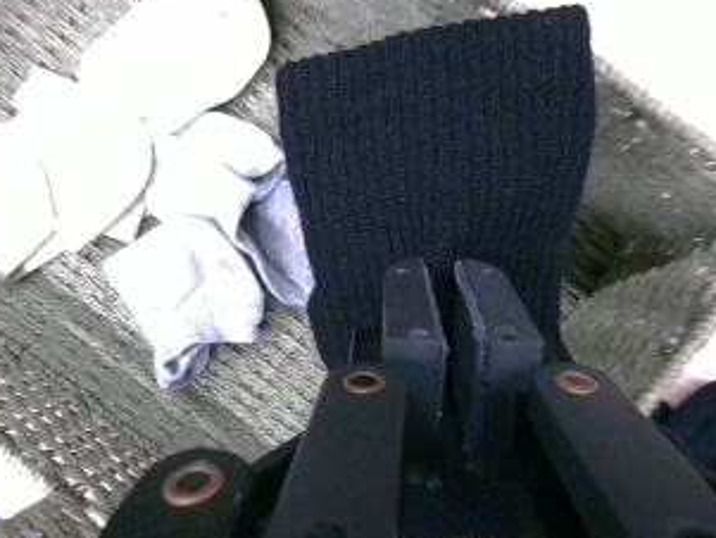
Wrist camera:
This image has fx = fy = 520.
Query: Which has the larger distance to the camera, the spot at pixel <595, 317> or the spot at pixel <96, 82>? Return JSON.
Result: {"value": "spot at pixel <96, 82>"}
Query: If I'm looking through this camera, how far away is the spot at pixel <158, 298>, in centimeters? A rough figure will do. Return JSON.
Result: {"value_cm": 27}
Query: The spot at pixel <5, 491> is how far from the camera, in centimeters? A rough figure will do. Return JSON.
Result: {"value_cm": 28}
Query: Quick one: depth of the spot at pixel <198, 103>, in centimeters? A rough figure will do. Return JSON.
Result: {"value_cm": 27}
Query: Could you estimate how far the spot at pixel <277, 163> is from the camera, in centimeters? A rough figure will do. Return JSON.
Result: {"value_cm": 27}
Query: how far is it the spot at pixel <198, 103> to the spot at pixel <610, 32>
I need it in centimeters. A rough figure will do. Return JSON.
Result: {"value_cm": 22}
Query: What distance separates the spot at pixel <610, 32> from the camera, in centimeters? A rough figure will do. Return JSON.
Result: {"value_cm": 26}
